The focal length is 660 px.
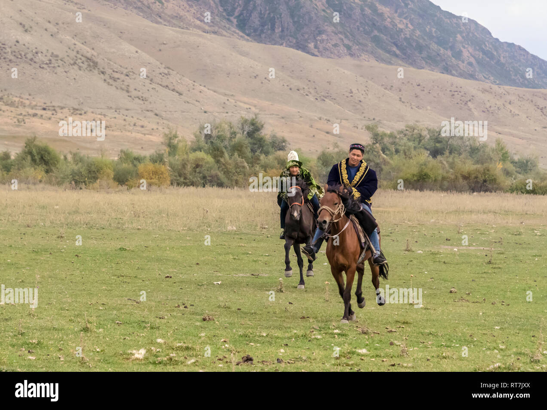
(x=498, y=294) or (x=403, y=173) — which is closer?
(x=498, y=294)

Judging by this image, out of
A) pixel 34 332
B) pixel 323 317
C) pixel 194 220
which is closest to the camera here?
pixel 34 332

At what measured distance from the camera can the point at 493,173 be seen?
46.0 meters

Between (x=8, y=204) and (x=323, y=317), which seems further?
(x=8, y=204)

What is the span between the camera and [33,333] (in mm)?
9190

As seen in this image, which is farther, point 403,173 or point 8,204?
point 403,173

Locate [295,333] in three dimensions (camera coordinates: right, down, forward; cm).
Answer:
(33, 190, 968)

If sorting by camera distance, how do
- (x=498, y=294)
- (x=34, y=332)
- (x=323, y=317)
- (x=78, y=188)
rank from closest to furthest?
(x=34, y=332) < (x=323, y=317) < (x=498, y=294) < (x=78, y=188)

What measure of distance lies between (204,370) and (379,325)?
12.7 feet

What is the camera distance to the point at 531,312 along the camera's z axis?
466 inches

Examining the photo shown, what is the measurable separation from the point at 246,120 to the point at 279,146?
3893 mm

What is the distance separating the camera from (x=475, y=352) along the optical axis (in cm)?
870

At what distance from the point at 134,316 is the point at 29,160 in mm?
39818

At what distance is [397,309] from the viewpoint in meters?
11.8

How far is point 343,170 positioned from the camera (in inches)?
435

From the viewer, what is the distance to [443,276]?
51.9 ft

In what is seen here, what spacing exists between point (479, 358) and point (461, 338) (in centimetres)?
124

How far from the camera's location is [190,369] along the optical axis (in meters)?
7.51

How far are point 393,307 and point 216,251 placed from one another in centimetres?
853

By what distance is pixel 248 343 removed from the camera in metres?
8.97

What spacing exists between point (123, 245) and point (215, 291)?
23.5 feet

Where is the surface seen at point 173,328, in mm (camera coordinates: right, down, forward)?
(-1506, 1850, 9833)
